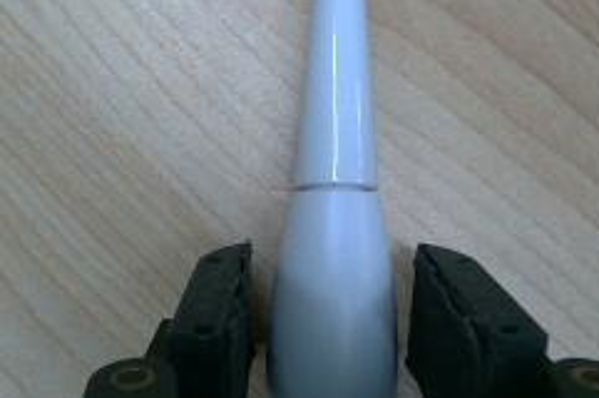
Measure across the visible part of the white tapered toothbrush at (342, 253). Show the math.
Actual size: about 1.8 cm
Edges: (279, 253), (391, 253)
Size in the image = 391 - 279 = 112 px
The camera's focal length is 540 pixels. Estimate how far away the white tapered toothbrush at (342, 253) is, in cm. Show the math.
Depth = focal length * actual size / size in the image = 540 * 1.8 / 112 = 8.7 cm
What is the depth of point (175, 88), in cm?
11.1
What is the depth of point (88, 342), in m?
0.111
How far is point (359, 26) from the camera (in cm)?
8.8
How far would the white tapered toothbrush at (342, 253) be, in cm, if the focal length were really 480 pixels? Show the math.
Depth = focal length * actual size / size in the image = 480 * 1.8 / 112 = 7.7 cm
